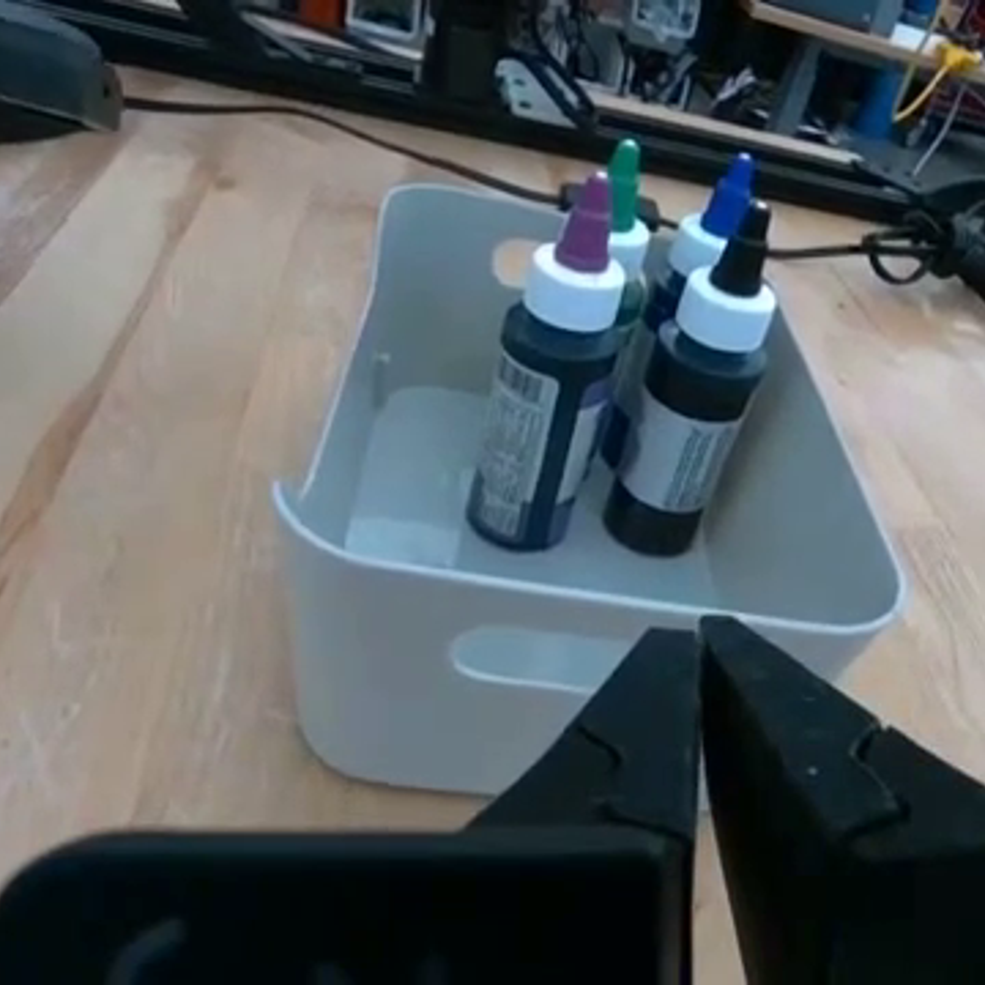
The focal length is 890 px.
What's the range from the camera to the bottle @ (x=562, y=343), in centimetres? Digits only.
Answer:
25
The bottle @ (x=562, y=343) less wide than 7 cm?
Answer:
Yep.
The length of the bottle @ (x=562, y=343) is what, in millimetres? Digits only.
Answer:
117
